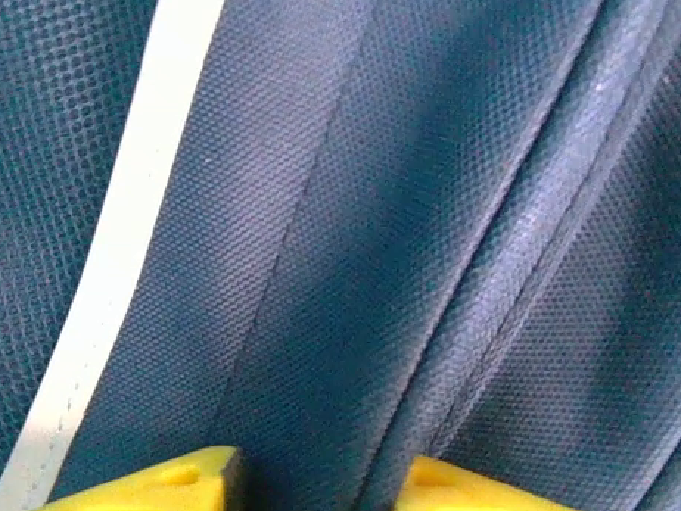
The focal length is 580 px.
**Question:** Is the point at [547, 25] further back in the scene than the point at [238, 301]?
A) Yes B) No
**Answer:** B

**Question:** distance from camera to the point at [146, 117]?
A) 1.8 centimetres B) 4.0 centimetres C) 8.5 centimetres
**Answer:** C

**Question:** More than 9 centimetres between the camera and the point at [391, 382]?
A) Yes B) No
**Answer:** B

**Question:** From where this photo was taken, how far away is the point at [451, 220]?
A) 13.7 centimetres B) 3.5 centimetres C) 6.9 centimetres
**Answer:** C

